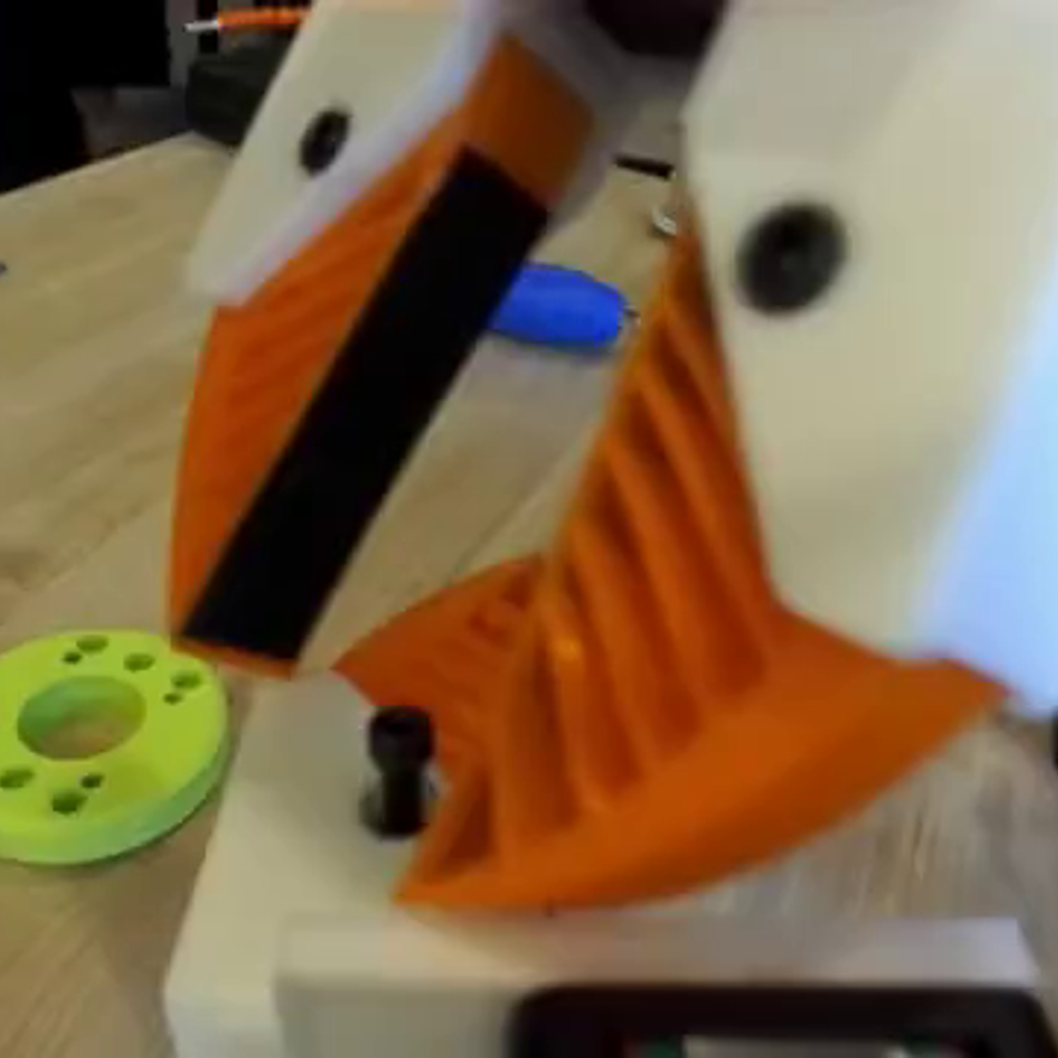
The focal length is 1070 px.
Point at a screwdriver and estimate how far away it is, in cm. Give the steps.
Pixel: (562, 304)
Edges: (553, 347), (571, 269)
Span in pixels = sqrt((571 - 553)^2 + (347 - 269)^2) = 80 px
Physical span: about 4.5 cm
Depth = focal length * physical span / span in pixels = 1070 * 4.5 / 80 = 60.2 cm
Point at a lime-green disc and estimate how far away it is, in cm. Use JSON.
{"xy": [80, 745], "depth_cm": 35.1}
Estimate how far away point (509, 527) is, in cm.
48.8
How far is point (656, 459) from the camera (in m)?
0.109
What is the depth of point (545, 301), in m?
0.615
